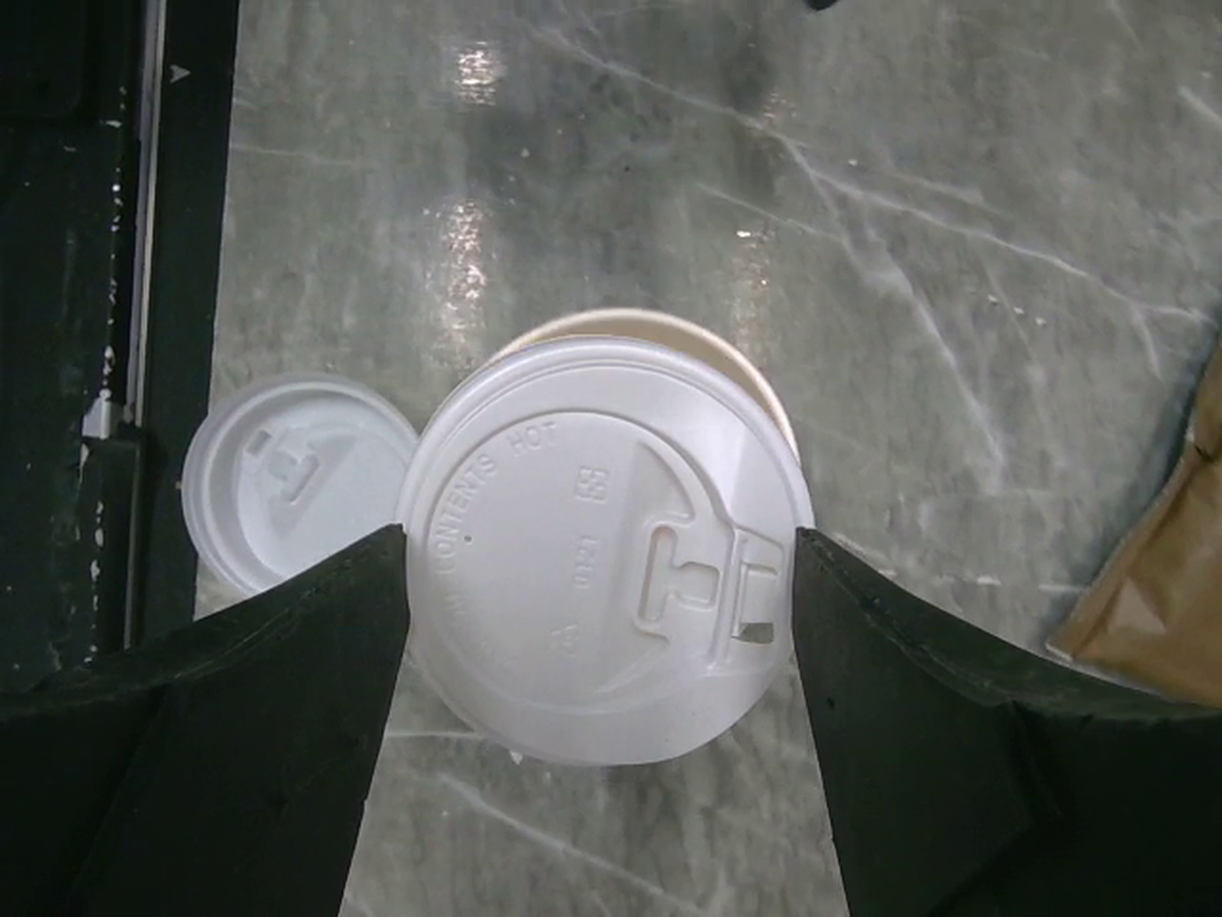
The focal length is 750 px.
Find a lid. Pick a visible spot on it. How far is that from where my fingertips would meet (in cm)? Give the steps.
Where the fingertips would meet: pixel (598, 547), depth ≈ 14.9 cm
Lid: pixel (604, 511), depth ≈ 14.1 cm
Ahead = object depth - fingertip depth = 14.1 - 14.9 = -0.8 cm
Right of the fingertips ≈ 0.1 cm
Down from the fingertips ≈ -0.8 cm
Straight-line distance = √(ahead² + right² + down²) = √((-0.8)² + 0.1² + (-0.8)²) = 1.1 cm
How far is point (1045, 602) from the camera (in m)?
0.29
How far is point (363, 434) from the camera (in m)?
0.29
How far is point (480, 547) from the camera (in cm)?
14.0
